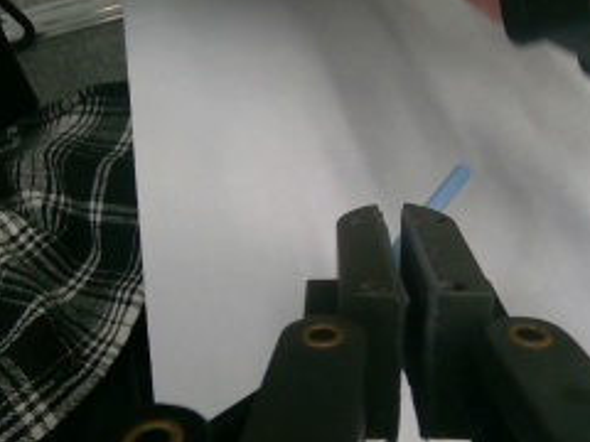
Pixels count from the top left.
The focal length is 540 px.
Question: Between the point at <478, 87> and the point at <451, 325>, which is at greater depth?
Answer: point at <478, 87>

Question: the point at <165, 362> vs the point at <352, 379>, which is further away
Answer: point at <165, 362>

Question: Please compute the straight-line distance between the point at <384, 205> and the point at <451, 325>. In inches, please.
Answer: 4.1

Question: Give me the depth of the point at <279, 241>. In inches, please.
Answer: 6.8

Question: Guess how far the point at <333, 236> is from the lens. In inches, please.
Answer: 6.7

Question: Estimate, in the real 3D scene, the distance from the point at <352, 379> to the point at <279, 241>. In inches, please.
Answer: 4.4

